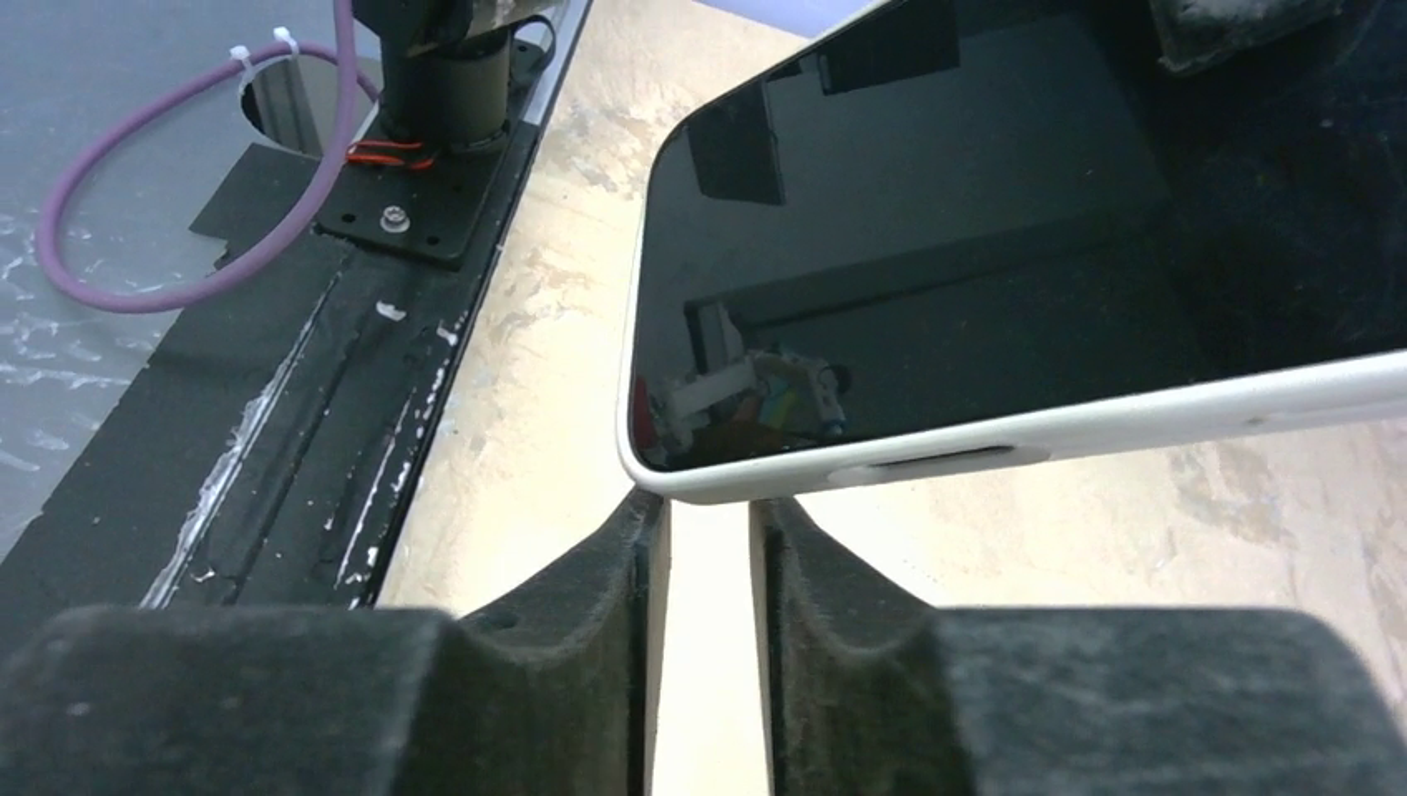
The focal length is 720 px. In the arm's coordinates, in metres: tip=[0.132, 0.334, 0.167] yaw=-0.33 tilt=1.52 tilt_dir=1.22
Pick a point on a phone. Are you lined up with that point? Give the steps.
Phone: at (1012, 252)
Where the gripper would land if lowered straight down: (709, 483)
Gap right in the image ~ 0.015 m
Gap up in the image ~ -0.012 m (measured parallel to the ground, though from here the point appears above the landing spot)
Image right, in the arm's axes = (cos(yaw), sin(yaw)) = (cos(-0.33), sin(-0.33)) = (0.946, -0.324)
Image up, in the arm's axes = (-sin(yaw), cos(yaw)) = (0.324, 0.946)
Move = gap right * image right + gap up * image up = 0.015 * (0.946, -0.324) + (-0.012) * (0.324, 0.946) = (0.010, -0.016) m
Goal = tip + move = (0.132, 0.334) + (0.010, -0.016) = (0.142, 0.318) m
Length of the move = sqrt(0.010**2 + (-0.016)**2) = 0.019 m
Lined up (within 0.02 m)? 0.019 < 0.02, so yes
